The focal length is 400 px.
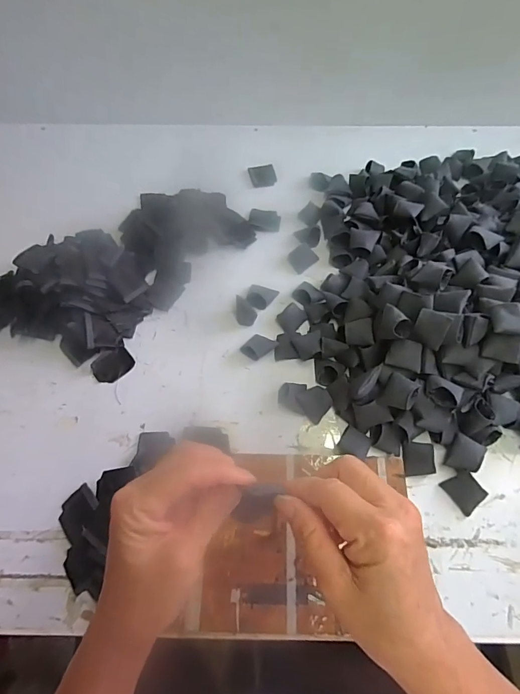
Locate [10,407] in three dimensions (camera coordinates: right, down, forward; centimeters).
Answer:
(-32.9, 7.9, 53.1)

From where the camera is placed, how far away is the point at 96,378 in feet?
1.802

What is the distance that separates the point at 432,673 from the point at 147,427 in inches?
15.70

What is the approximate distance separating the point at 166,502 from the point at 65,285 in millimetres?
414

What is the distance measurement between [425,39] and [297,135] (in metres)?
0.281

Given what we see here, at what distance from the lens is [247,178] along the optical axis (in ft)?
2.449

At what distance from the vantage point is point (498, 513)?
466 mm

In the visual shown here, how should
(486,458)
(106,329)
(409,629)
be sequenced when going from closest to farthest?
(409,629), (486,458), (106,329)

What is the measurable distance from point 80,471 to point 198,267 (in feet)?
1.117

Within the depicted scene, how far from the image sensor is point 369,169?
0.742 metres

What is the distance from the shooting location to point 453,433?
1.621 ft

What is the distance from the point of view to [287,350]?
22.10 inches

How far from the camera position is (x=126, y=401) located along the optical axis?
535mm

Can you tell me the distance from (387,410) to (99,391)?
0.375 m

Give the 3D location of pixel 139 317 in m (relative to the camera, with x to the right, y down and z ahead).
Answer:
(-0.176, -0.043, 0.590)

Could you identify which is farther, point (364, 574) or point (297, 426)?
point (297, 426)

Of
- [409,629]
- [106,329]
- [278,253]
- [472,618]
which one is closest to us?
[409,629]

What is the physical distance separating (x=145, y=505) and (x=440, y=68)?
920 mm

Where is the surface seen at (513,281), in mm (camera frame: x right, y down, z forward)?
(333, -85, 528)

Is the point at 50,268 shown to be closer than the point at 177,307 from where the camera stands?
Yes

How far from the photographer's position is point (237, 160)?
0.781m

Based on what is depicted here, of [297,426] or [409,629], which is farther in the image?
[297,426]

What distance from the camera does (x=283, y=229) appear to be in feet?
2.241
